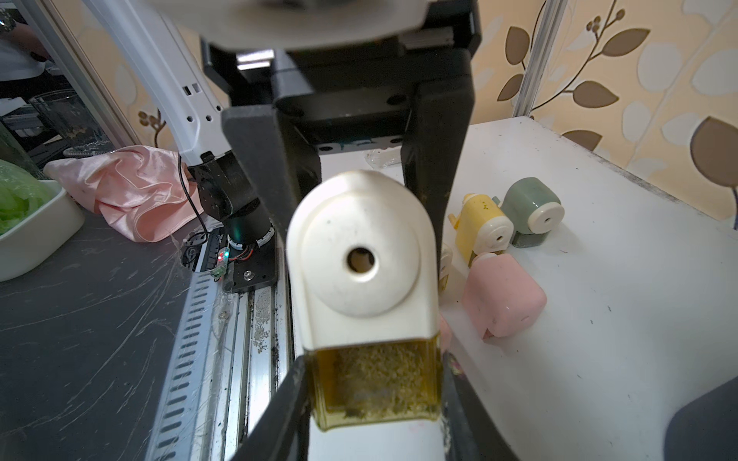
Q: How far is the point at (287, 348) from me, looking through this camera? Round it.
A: About 12 in.
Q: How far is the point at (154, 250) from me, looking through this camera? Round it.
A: About 16 in.
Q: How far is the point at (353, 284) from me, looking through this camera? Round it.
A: About 3 in.
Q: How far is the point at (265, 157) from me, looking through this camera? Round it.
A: About 4 in.
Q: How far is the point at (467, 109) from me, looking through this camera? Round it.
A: About 4 in.
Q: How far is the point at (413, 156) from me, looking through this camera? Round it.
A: About 4 in.
